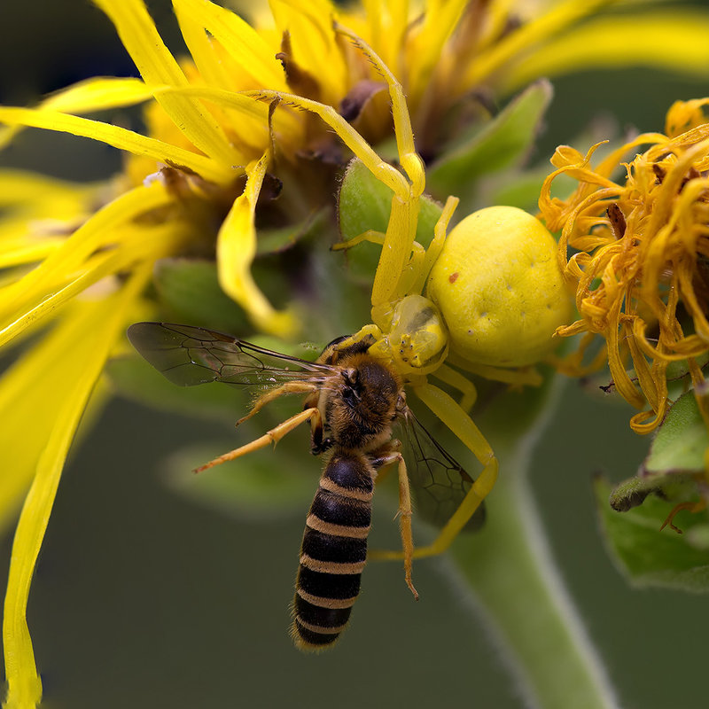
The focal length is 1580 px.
Q: Please tell me the depth of the yellow crab spider seen at <406, 282> as seen from the camera. Give it in centimeters. Round it. Leave out the unit.
A: 6
Q: Camera distance of the bee? Give it in centimeters. Round it. Leave out the unit.
A: 6
Q: what is distance between the spot at <346, 376> and the spot at <134, 284>
Give it in centimeters. Round it. Leave out the unit.
A: 1
Q: Camera-to-spot at <5, 304> range? Give it in centimeters. Round it. Leave out the unit.
A: 6
Q: The spot at <346, 376> — depth? Give it in centimeters. Round it. Leave out the unit.
A: 6
